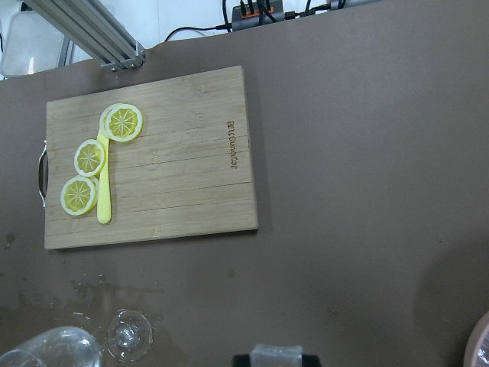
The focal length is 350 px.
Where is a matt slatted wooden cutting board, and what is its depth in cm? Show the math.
Pixel: (182, 177)
Edge pixels: (136, 86), (152, 239)
Span in pixels = √((152 − 136)² + (239 − 86)²) = 154 px
True span ≈ 23.7 cm
Depth = focal length × true span ÷ span in pixels = 350 × 23.7 ÷ 154 = 53.9 cm
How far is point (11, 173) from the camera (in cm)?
59.2
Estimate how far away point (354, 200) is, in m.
0.469
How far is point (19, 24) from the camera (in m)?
0.737
